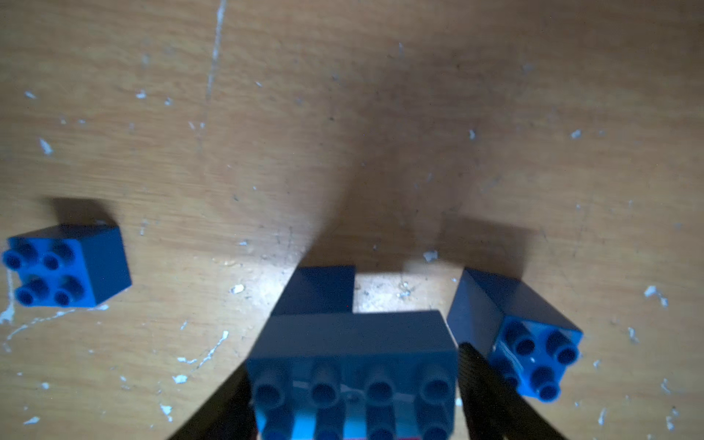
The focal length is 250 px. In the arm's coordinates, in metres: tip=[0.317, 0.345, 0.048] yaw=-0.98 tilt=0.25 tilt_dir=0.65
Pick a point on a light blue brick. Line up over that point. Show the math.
Light blue brick: pixel (351, 343)
Where the gripper would land: (358, 303)
Error right in the image ≈ -0.001 m
Error up in the image ≈ 0.025 m, ignoring height (the point only appears below the landing spot because of the viewpoint)
Image right, in the arm's axes = (cos(yaw), sin(yaw)) = (cos(-0.98), sin(-0.98)) = (0.557, -0.830)
Image up, in the arm's axes = (-sin(yaw), cos(yaw)) = (0.830, 0.557)
Move = error right × image right + error up × image up = -0.001 × (0.557, -0.830) + 0.025 × (0.830, 0.557) = (0.020, 0.015) m
Target = tip + move = (0.317, 0.345) + (0.020, 0.015) = (0.337, 0.360) m
Length of the move = √(0.020² + 0.015²) = 0.025 m
Lined up already (within 0.02 m)? 0.025 ≥ 0.02, so no
